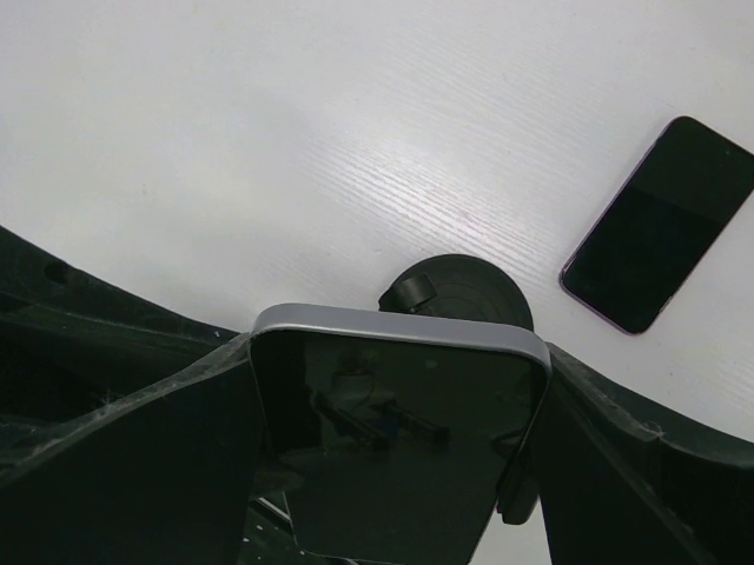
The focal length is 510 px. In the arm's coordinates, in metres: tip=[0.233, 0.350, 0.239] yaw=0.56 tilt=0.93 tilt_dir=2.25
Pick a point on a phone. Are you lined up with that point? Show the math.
Phone: at (688, 188)
Going straight down, the gripper lands at: (396, 342)
Gap right in the picture ≈ 0.165 m
Gap up in the picture ≈ 0.092 m
Picture right, in the arm's axes = (cos(yaw), sin(yaw)) = (cos(0.56), sin(0.56)) = (0.847, 0.531)
Picture up, in the arm's axes = (-sin(yaw), cos(yaw)) = (-0.531, 0.847)
Move = gap right · picture right + gap up · picture up = 0.165 · (0.847, 0.531) + 0.092 · (-0.531, 0.847) = (0.091, 0.166) m
Target = tip + move = (0.233, 0.350) + (0.091, 0.166) = (0.324, 0.516) m
Distance to move = √(0.091² + 0.166²) = 0.189 m
Lined up (within 0.02 m)? 0.189 ≥ 0.02, so no
